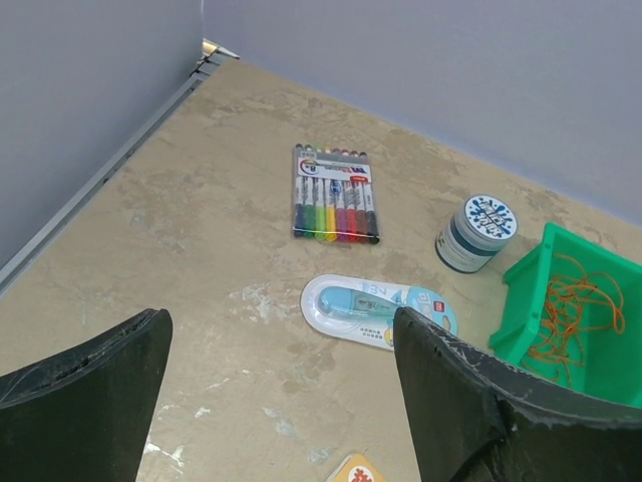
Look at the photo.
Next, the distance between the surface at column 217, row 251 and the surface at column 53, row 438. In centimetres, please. 38.8 cm
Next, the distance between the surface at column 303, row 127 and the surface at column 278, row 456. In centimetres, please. 40.9 cm
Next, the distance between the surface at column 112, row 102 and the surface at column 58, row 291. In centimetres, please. 24.2 cm
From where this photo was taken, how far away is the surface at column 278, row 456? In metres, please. 0.362 m
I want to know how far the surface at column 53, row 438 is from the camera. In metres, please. 0.075 m
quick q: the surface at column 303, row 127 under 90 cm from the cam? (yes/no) yes
